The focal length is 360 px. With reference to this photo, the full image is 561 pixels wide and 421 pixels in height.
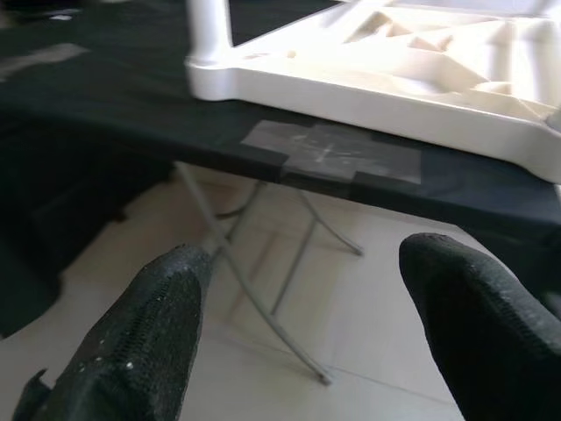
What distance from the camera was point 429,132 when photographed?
319 millimetres

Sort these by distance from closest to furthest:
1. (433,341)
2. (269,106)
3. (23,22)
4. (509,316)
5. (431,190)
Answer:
1. (509,316)
2. (433,341)
3. (431,190)
4. (269,106)
5. (23,22)

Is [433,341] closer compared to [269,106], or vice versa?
[433,341]

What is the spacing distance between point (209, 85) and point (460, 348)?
14.19 inches

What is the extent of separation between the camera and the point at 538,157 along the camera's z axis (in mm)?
284

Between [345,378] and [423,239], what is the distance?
34.54 inches

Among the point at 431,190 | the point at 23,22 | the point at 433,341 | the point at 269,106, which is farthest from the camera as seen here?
the point at 23,22

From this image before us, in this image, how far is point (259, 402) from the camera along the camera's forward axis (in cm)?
81.4

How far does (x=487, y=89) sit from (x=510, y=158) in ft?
0.238

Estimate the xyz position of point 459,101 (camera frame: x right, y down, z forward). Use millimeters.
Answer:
(160, -98, 323)

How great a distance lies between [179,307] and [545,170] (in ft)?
1.038

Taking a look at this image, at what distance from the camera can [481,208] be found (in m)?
0.267

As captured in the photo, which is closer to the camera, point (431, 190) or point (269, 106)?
point (431, 190)

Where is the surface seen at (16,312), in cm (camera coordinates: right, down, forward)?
(-64.9, 25.0, 86.3)

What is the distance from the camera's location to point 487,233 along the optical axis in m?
0.275

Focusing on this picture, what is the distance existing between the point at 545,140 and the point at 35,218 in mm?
962

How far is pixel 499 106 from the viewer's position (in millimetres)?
306

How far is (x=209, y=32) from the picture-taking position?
34.6 cm

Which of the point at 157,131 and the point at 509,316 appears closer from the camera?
the point at 509,316

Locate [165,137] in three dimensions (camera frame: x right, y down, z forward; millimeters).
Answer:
(-114, -70, 344)

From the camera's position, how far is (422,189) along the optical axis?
0.280 metres

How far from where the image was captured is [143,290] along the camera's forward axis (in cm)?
7.2
